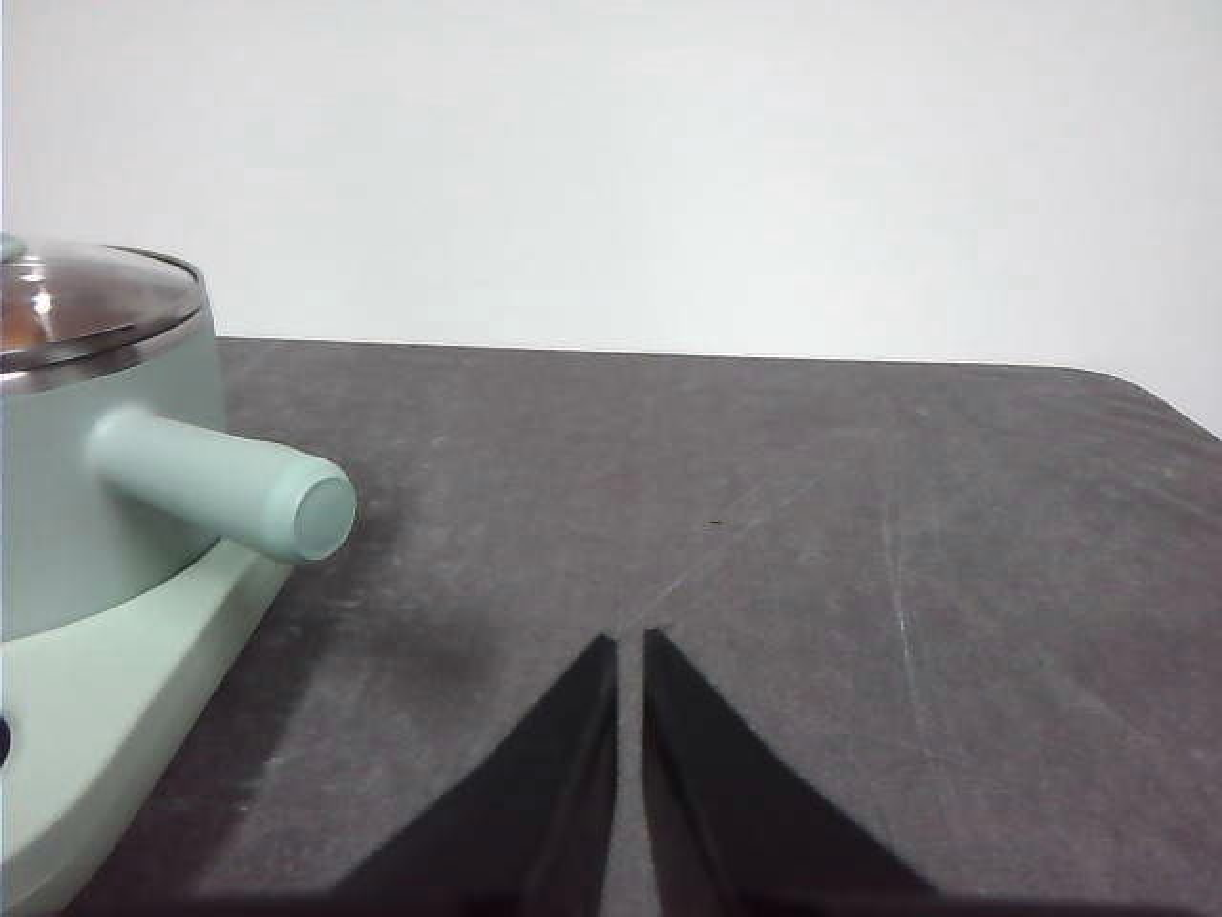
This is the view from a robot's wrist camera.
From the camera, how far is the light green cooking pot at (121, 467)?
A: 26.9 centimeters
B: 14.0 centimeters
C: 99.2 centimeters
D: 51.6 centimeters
A: 26.9 centimeters
